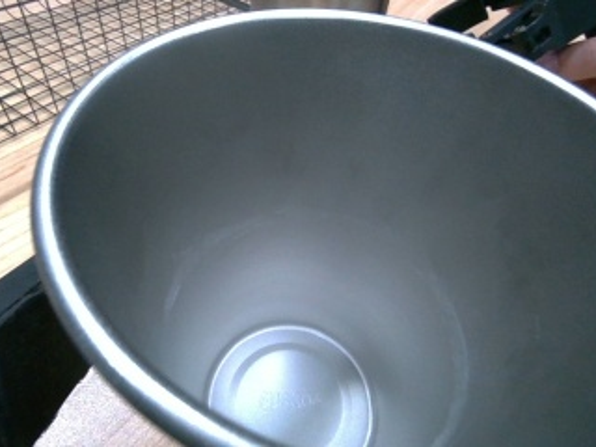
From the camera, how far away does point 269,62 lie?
84 millimetres

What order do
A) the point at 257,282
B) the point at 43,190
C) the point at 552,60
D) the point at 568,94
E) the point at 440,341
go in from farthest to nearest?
the point at 552,60
the point at 257,282
the point at 440,341
the point at 568,94
the point at 43,190

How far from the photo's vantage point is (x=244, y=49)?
0.242ft

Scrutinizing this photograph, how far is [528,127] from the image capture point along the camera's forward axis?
0.228ft

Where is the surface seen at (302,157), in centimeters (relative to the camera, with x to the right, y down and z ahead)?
(0.1, -1.7, 10.3)

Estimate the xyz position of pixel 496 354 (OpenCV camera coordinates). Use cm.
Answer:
(3.7, 2.5, 7.9)

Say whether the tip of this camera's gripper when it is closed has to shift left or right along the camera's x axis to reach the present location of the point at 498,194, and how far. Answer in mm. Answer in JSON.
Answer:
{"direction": "right", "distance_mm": 37}

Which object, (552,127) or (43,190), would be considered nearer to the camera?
(43,190)

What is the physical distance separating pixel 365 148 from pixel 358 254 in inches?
1.31

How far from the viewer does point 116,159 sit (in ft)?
0.19

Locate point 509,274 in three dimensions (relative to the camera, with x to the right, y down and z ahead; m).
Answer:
(0.044, 0.011, 0.088)

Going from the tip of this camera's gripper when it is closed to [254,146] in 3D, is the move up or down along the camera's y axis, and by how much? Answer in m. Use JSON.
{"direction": "up", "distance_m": 0.025}

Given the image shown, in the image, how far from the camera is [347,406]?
123 mm

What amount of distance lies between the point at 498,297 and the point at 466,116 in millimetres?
37

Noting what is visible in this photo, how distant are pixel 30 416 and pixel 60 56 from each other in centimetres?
27.9

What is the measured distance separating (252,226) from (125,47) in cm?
24.1

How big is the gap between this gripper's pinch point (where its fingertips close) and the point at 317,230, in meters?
0.009

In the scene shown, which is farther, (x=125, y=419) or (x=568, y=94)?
(x=125, y=419)

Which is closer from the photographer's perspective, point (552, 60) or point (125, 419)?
point (125, 419)

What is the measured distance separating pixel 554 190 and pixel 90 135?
0.254ft

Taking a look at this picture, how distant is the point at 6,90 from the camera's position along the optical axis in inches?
9.20

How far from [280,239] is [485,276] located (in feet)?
0.18

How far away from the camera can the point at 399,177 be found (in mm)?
102

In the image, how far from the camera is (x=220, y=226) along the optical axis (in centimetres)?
10.5

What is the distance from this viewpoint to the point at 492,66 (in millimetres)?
69

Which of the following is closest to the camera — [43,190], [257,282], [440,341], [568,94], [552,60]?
[43,190]

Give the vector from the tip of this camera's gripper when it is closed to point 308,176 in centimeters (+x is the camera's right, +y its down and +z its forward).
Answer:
(0.1, -1.9, -0.5)
